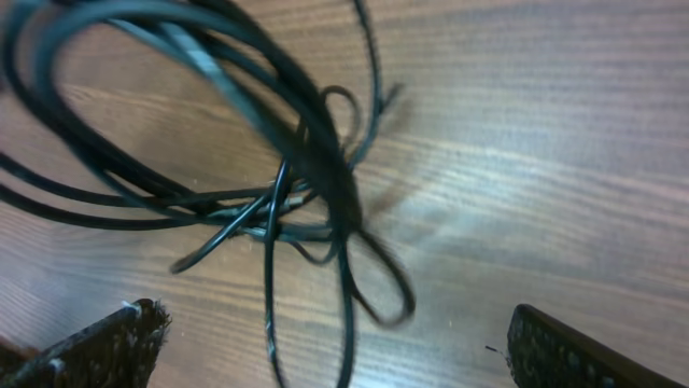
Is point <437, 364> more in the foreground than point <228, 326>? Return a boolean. True
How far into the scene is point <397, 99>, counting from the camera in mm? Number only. 302
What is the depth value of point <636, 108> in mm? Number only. 242
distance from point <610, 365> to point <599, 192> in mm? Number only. 230
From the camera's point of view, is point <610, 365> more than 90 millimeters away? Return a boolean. False
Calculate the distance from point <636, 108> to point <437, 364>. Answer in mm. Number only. 238
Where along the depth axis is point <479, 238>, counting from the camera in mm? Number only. 272
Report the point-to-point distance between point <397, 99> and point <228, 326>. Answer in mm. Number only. 272
